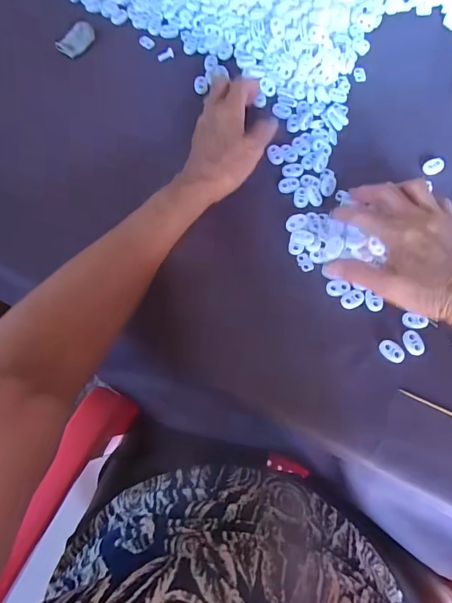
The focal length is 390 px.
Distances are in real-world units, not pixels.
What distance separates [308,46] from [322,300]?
297mm

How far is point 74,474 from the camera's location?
1.163ft

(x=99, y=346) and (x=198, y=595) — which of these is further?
(x=99, y=346)

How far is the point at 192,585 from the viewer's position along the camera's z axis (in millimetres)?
217

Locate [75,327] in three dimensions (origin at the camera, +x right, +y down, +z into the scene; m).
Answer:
(-0.105, 0.018, 0.274)

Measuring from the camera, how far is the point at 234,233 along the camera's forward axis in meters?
0.409

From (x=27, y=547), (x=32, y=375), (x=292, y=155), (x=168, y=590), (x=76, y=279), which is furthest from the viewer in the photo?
(x=292, y=155)

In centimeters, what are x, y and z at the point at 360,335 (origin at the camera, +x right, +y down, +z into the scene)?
(12.3, 3.1, 35.8)

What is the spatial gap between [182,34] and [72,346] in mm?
418

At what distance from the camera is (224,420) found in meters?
0.395

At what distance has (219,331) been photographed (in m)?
0.396

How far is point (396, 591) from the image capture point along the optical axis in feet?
1.065

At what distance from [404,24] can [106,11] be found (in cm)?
37.4

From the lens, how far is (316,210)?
1.305ft

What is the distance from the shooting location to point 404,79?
46.2cm

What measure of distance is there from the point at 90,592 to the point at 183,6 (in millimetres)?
587

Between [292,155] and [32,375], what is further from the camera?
[292,155]

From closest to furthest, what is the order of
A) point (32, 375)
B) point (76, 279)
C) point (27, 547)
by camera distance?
point (32, 375) → point (76, 279) → point (27, 547)

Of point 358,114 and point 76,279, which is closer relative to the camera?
point 76,279

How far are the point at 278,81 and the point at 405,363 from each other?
1.102ft

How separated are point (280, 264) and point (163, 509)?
24.3cm

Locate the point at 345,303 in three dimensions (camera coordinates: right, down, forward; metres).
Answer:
(0.112, 0.002, 0.366)

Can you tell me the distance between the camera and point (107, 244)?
0.312 metres
